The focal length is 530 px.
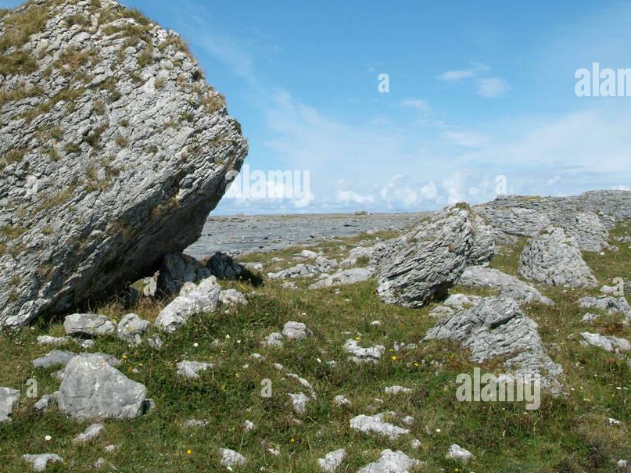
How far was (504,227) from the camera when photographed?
166ft

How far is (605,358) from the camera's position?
17.4 m

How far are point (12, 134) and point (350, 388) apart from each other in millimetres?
13367

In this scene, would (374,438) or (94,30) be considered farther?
(94,30)

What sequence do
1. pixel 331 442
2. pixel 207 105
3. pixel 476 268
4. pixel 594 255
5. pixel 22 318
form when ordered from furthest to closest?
pixel 594 255 > pixel 476 268 > pixel 207 105 > pixel 22 318 > pixel 331 442

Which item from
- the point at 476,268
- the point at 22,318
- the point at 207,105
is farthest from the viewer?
the point at 476,268

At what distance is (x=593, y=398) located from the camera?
15.1 metres

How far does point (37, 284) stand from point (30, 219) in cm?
207

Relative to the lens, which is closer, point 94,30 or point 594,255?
point 94,30

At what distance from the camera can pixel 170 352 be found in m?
14.7

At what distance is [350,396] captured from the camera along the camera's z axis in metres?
13.8

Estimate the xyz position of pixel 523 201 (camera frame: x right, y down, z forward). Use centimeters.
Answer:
(2319, -404, 6177)

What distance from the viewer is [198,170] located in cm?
1749

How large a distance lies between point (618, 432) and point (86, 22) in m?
20.5

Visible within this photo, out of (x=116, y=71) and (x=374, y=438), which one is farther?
(x=116, y=71)

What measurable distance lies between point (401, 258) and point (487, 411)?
10532 millimetres

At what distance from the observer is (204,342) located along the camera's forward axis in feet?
50.4

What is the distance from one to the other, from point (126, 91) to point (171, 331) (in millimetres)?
8366

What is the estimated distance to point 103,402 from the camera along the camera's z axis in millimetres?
11663

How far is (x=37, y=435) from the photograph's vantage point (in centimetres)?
1093

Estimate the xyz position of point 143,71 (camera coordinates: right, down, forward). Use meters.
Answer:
(-6.07, -5.80, 17.85)

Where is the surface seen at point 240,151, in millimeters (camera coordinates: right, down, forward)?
(-2741, -3071, 18666)

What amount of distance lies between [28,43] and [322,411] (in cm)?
1600
